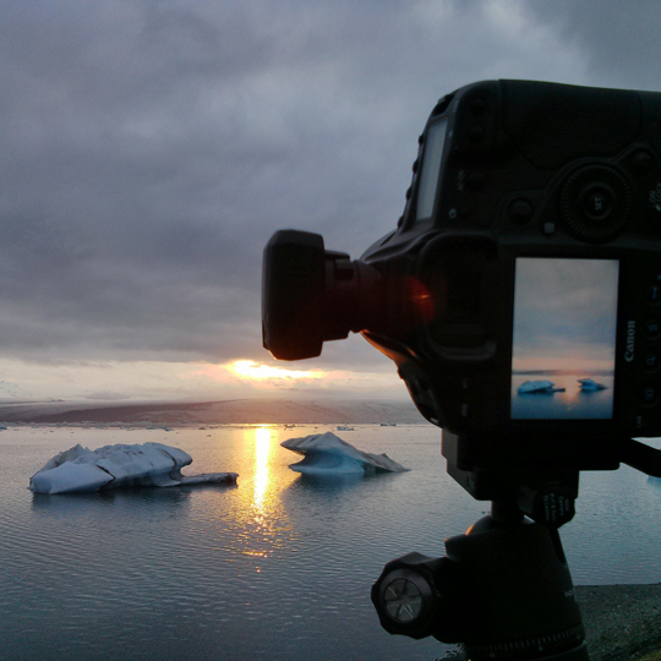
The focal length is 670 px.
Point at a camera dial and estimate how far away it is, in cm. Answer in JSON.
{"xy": [596, 203], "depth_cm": 27.3}
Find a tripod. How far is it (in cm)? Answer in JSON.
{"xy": [493, 586], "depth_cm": 31.1}
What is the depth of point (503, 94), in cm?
28.5
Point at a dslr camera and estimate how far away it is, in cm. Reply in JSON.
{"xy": [548, 282], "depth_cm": 28.0}
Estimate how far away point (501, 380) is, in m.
0.279
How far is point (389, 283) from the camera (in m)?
0.287
